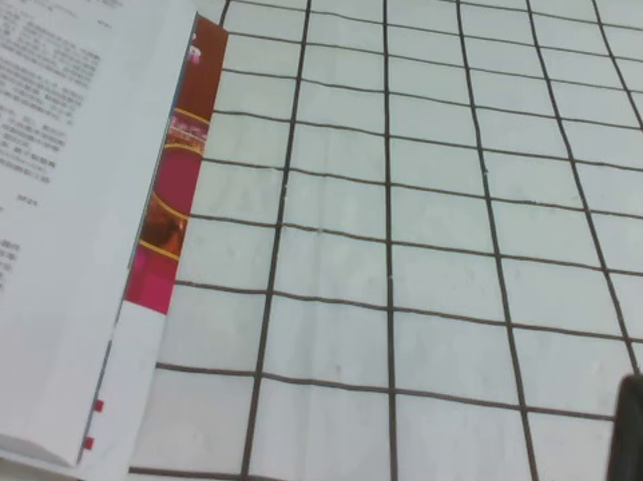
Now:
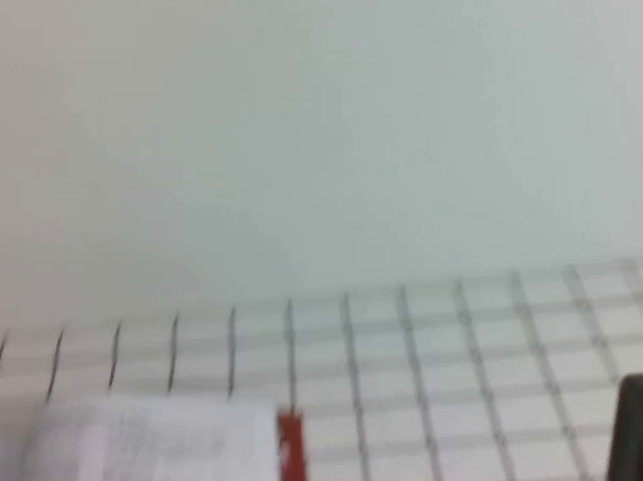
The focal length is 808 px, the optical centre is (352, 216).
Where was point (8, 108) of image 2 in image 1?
out of view
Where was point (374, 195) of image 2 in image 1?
out of view
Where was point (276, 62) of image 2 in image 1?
out of view
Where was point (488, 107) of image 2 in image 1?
out of view
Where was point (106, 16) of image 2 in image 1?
out of view
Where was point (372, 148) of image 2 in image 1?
out of view
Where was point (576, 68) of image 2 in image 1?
out of view
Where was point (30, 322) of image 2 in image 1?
out of view
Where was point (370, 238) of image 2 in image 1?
out of view
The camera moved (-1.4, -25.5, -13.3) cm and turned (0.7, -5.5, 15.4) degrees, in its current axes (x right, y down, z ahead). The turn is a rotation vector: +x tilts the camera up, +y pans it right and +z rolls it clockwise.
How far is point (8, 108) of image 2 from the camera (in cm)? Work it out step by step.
In image 1: out of view, so can't triangulate
Estimated depth ≈ 53.3 cm
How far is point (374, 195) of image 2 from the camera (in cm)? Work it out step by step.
In image 1: out of view, so can't triangulate
Estimated depth ≈ 61.7 cm
